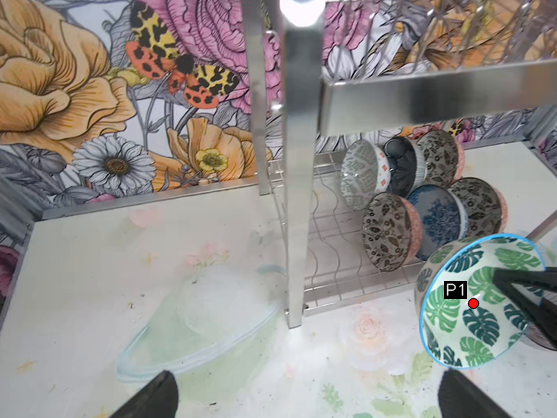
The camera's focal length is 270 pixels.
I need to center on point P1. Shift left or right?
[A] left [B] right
B

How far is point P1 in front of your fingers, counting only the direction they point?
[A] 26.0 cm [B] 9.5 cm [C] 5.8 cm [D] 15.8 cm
D

